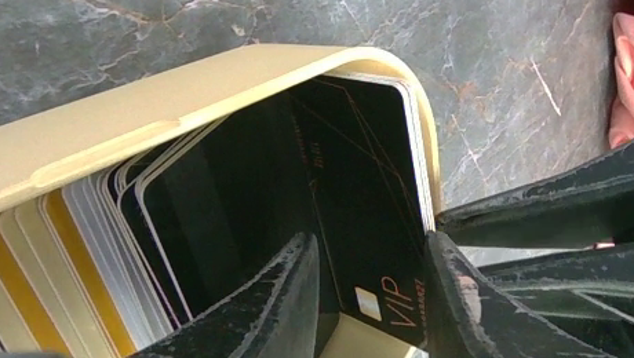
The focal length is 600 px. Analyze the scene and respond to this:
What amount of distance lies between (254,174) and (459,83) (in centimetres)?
12.5

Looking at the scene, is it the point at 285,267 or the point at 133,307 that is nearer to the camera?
the point at 285,267

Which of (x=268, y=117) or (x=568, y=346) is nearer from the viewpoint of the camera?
(x=568, y=346)

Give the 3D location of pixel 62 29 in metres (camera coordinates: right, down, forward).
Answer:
(-0.054, -0.032, 0.131)

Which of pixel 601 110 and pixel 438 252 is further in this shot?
pixel 601 110

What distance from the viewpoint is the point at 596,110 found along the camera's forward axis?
43.0 cm

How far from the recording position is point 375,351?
0.183 m

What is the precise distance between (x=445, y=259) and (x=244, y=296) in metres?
0.041

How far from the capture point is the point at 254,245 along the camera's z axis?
7.32 inches

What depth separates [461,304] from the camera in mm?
94

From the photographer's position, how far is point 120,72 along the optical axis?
0.470 ft

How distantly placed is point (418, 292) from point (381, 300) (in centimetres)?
1.8

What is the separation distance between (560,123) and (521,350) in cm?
33.3

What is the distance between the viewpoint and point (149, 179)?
0.154 m

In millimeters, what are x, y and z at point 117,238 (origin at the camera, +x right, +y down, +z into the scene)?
(-48, 15, 151)

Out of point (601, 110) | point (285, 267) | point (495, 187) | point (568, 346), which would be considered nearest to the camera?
point (568, 346)

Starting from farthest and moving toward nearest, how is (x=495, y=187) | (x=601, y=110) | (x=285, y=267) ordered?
(x=601, y=110), (x=495, y=187), (x=285, y=267)

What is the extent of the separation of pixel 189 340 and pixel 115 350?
82 millimetres

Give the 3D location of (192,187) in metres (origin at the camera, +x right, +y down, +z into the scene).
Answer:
(-0.033, 0.002, 0.164)

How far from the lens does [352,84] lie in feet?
0.488

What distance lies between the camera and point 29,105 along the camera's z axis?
130mm

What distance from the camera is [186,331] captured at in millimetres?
90

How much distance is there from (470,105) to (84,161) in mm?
214
